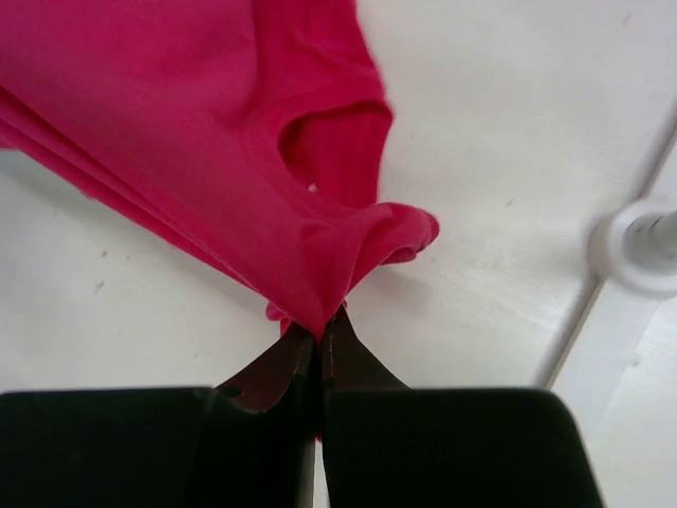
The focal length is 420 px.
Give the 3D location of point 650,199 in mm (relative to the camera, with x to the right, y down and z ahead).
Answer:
(188, -35, 251)

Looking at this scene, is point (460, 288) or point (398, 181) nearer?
point (460, 288)

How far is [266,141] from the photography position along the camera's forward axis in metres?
0.255

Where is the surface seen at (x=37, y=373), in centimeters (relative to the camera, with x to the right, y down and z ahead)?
(-24.9, 9.5, 33.9)

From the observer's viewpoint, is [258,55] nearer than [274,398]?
No

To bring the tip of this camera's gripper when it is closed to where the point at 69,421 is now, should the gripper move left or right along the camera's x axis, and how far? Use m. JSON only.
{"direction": "left", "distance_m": 0.016}

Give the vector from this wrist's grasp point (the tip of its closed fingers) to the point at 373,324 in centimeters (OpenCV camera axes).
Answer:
(2.8, 2.7, 13.9)

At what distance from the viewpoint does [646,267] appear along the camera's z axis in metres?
0.232

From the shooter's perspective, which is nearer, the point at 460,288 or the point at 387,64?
the point at 460,288

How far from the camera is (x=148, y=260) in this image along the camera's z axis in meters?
0.334

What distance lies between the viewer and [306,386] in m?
0.077

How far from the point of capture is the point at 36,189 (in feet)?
1.221

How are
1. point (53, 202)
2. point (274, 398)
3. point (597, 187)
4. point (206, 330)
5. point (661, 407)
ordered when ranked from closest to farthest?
point (274, 398), point (661, 407), point (597, 187), point (206, 330), point (53, 202)

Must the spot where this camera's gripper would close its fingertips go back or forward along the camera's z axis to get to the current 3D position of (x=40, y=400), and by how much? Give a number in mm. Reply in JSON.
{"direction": "back", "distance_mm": 115}

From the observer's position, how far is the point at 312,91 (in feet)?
0.953

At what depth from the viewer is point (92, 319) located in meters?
0.337

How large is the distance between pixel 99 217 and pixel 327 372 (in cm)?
34.0

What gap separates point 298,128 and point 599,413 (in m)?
0.261

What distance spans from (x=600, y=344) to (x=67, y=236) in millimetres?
411

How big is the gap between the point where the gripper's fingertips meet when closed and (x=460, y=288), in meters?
0.157

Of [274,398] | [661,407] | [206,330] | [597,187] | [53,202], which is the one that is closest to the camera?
[274,398]

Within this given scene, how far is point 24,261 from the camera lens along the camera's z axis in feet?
1.185

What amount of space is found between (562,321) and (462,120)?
0.503 ft

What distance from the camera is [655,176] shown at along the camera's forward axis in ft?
0.844

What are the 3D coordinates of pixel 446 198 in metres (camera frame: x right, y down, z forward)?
(0.074, -0.041, 0.292)

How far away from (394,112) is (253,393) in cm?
27.7

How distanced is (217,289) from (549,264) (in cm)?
23.5
